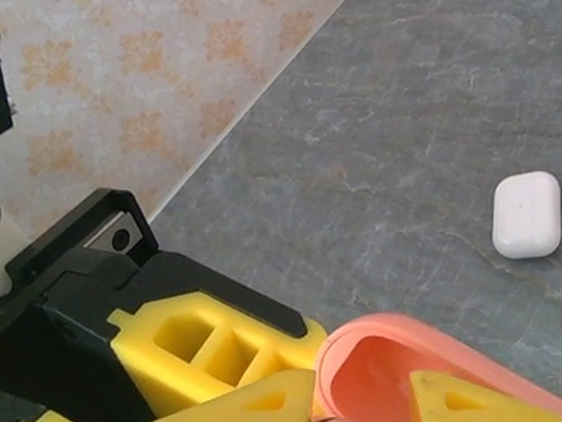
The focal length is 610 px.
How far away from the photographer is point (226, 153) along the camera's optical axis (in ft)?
2.13

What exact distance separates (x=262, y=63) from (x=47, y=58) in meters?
0.24

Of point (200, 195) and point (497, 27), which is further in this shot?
point (200, 195)

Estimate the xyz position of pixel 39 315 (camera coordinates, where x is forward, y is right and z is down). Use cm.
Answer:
(13.7, -5.0, 2.2)

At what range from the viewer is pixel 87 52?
64.3 cm

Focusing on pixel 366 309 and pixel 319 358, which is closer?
pixel 319 358

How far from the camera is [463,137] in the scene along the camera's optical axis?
0.46 meters

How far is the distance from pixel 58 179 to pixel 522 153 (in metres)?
0.49

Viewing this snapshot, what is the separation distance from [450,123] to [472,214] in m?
0.09

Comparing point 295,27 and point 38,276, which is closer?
point 38,276

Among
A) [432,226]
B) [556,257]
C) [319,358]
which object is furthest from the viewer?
[432,226]

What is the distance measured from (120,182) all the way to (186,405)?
2.066 feet

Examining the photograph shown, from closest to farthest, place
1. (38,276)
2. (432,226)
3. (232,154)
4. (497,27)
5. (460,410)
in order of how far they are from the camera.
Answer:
(460,410) < (38,276) < (432,226) < (497,27) < (232,154)

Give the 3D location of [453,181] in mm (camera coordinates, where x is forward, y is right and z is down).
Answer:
(450, 131, -22)

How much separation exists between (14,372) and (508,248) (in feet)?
1.04

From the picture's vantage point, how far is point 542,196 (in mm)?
375

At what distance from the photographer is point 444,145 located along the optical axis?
47.1cm

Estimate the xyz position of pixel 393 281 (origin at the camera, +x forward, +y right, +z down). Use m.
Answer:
(0.443, 0.083, 0.051)

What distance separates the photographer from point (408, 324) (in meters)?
0.10

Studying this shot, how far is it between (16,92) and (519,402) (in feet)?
2.10

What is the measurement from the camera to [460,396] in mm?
80

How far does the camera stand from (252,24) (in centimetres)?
71.1

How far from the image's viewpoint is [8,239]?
0.15 metres
